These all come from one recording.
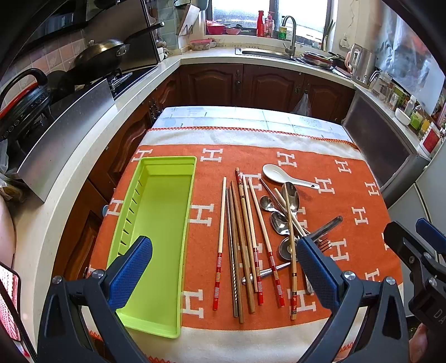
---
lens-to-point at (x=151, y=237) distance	27 centimeters.
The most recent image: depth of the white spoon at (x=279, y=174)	34 centimeters.
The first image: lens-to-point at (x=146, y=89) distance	47 centimeters.
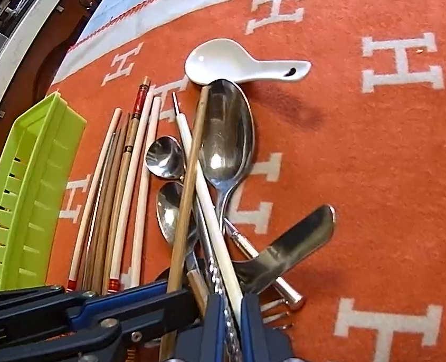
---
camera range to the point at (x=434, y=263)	11 centimeters.
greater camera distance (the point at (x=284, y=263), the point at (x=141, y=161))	The point at (x=141, y=161).
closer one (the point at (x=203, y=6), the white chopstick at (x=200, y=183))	The white chopstick at (x=200, y=183).
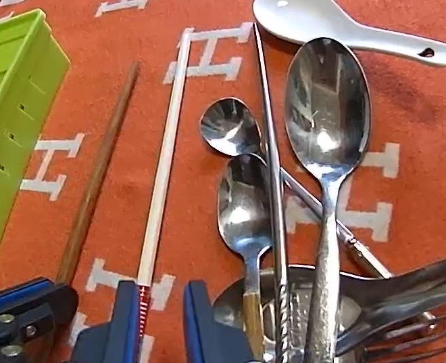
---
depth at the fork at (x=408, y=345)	14 centimeters.
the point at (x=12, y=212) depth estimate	23 centimeters.
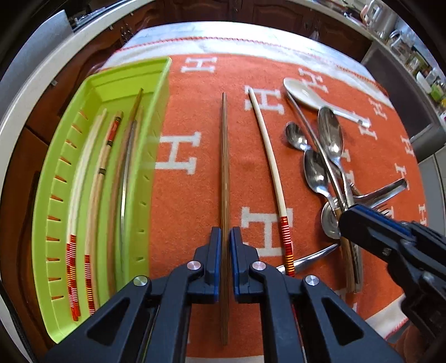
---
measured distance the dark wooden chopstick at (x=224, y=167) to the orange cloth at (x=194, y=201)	4 centimeters.
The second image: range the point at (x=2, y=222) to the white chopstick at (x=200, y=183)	29 centimeters.
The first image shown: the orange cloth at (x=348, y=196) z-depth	32 centimeters.
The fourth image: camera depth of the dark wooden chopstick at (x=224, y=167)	15 centimeters.
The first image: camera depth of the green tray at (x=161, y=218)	29 centimeters.
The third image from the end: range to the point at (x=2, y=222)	31 centimeters.
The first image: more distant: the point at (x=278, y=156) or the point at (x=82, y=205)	The point at (x=278, y=156).
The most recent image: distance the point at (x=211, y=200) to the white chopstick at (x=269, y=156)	7 centimeters.
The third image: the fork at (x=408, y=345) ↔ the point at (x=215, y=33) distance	19 centimeters.
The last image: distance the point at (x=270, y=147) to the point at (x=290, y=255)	10 centimeters.
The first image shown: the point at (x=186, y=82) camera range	86 centimeters.
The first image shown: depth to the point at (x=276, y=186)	34 centimeters.
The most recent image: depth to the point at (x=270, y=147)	15 centimeters.
